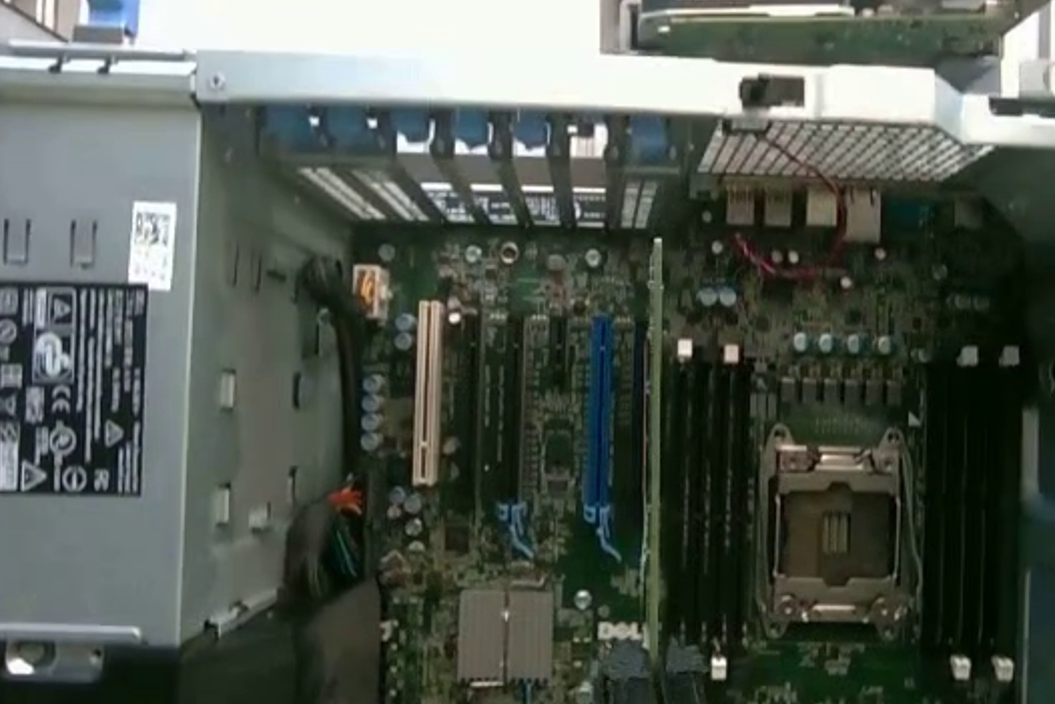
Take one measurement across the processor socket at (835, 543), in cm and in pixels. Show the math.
Actual size ≈ 8.5 cm
Opposite edges: (834, 621), (837, 445)
Size in the image = sqrt((837 - 834)^2 + (621 - 445)^2) = 176 px
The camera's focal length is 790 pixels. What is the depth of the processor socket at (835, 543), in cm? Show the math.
Distance = focal length * actual size / size in the image = 790 * 8.5 / 176 = 38.2 cm
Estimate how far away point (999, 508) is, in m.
0.383
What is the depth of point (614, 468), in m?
0.382
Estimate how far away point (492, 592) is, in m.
0.372
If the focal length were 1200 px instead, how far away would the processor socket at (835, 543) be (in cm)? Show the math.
Distance = focal length * actual size / size in the image = 1200 * 8.5 / 176 = 58.0 cm
